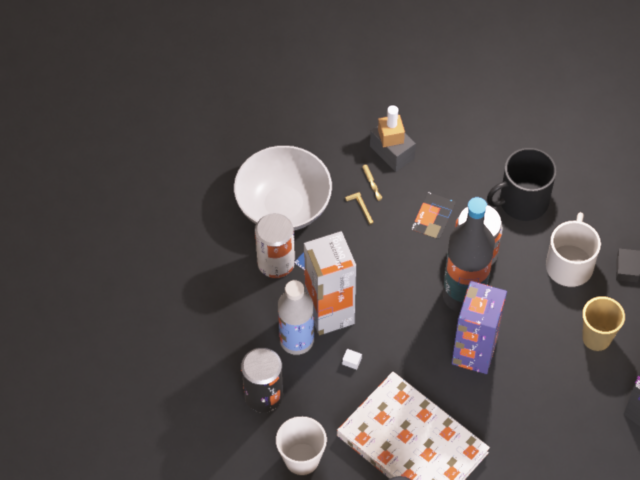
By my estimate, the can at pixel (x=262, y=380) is 2.63 m from the camera.
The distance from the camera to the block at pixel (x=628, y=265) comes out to 2.84 m.
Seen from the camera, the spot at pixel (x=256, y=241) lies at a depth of 2.79 m.
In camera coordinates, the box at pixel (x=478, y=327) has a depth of 2.63 m.
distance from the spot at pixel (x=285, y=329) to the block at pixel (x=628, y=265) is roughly 0.63 m
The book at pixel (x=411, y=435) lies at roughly 2.68 m from the camera.
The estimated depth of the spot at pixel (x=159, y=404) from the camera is 2.74 m.
